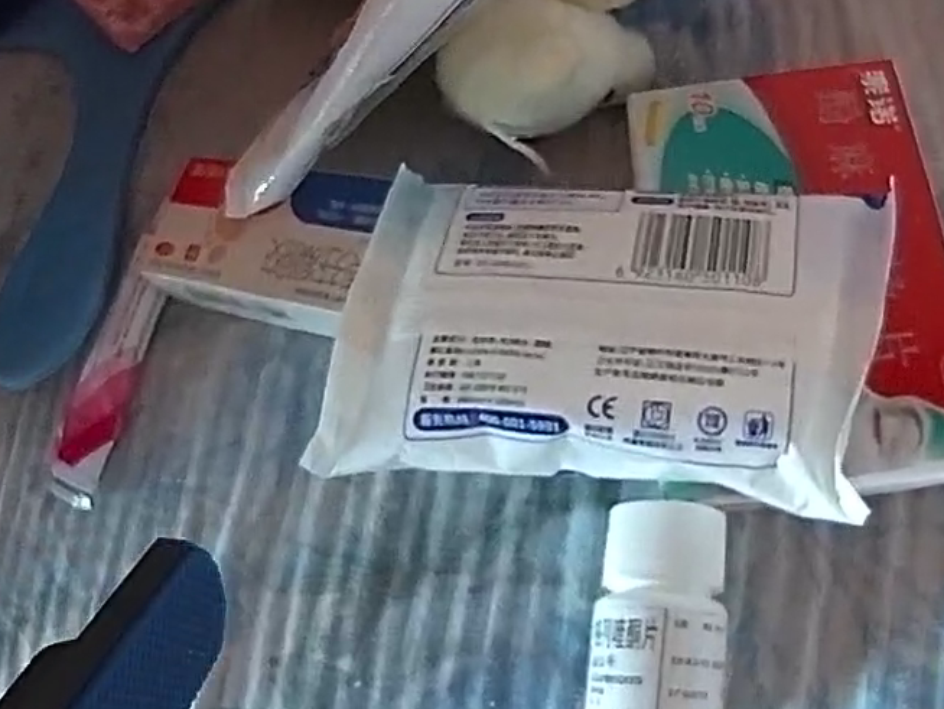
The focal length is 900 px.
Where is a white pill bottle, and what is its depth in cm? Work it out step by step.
Location: (660, 621)
Opposite edges: (591, 620), (727, 632)
Span in the image = √((727 - 591)² + (632 - 620)²) = 137 px
Real span ≈ 2.7 cm
Distance from the camera = focal length · real span / span in the image = 900 · 2.7 / 137 = 17.7 cm
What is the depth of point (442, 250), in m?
0.190
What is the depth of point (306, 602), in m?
0.204
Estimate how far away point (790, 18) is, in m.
0.249
